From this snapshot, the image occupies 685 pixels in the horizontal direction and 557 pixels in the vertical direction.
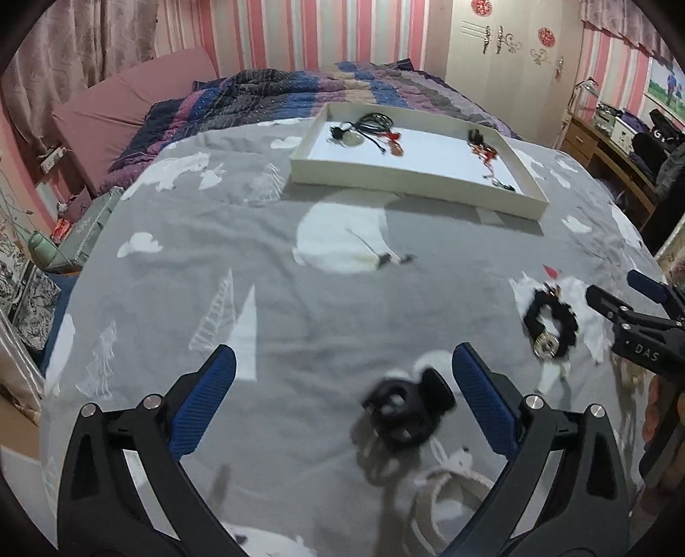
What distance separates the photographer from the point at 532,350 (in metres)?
0.18

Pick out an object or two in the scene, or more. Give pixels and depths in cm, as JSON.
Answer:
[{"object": "bed", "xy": [266, 300], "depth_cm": 20.9}]

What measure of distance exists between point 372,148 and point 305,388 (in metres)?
0.34

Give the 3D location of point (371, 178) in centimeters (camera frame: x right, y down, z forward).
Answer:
(3.3, -10.7, 28.3)

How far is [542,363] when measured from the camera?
0.17 m

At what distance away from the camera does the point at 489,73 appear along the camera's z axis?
1607mm

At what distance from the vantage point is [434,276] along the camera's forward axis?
0.23 m

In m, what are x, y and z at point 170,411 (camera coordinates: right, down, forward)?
(-0.053, 0.043, 0.061)

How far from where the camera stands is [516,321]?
19.6 cm

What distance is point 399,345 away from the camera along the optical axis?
0.19 meters

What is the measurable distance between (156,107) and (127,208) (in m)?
1.46

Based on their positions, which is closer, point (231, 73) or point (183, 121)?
point (183, 121)

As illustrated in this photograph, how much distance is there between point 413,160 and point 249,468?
39.7cm

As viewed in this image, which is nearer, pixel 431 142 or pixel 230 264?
pixel 230 264

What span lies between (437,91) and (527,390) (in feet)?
6.10

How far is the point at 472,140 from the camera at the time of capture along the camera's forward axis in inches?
15.92

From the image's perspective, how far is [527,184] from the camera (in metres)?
0.31

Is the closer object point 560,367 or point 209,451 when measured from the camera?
point 209,451
